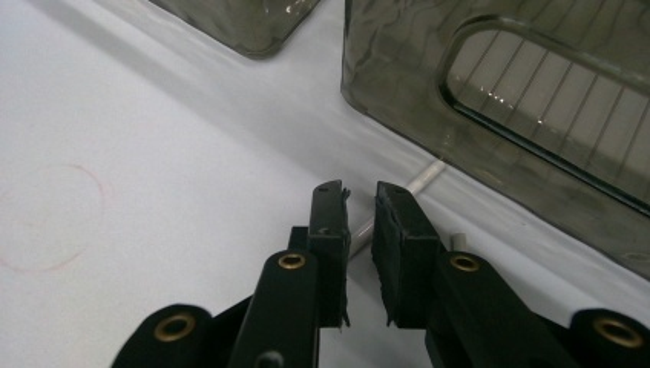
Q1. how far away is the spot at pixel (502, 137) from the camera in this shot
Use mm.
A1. 91 millimeters

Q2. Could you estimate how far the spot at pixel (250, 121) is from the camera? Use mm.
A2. 127 millimeters

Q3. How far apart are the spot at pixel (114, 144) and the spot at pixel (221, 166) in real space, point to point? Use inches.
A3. 1.7 inches

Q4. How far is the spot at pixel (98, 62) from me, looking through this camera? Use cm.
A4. 13.8 centimeters

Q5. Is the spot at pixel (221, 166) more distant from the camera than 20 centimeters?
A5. no

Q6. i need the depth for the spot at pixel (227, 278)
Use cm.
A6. 10.9 centimeters

